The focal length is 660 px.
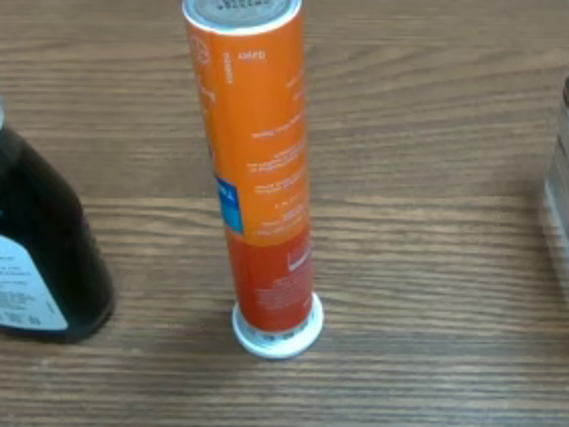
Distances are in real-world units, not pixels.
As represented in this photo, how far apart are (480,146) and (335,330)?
0.128 m

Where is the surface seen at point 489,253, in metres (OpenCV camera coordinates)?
(0.087, 0.017, 0.271)

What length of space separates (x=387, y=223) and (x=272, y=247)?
0.099 m

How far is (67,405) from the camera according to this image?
0.237 meters

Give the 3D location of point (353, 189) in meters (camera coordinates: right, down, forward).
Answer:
(0.032, -0.011, 0.302)

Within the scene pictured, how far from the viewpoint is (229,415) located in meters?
0.230

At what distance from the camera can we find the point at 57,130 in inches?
13.39

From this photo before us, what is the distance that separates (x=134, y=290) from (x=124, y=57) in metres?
0.164

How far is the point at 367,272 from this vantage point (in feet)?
0.883

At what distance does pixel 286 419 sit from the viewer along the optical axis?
0.746 feet

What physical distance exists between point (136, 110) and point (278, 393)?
0.588ft

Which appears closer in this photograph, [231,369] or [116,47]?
[231,369]

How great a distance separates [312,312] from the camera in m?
0.247

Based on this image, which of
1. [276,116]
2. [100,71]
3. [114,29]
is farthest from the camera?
[114,29]

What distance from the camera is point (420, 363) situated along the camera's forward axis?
0.239 meters

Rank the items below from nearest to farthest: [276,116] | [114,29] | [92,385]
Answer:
[276,116], [92,385], [114,29]

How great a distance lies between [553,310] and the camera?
0.250 m

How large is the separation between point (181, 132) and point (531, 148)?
173 millimetres

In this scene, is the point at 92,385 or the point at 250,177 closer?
the point at 250,177

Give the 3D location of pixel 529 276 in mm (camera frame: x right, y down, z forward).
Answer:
(101, 26, 262)

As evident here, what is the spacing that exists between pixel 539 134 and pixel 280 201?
0.189m

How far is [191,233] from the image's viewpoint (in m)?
0.289

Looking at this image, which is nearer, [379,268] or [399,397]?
[399,397]
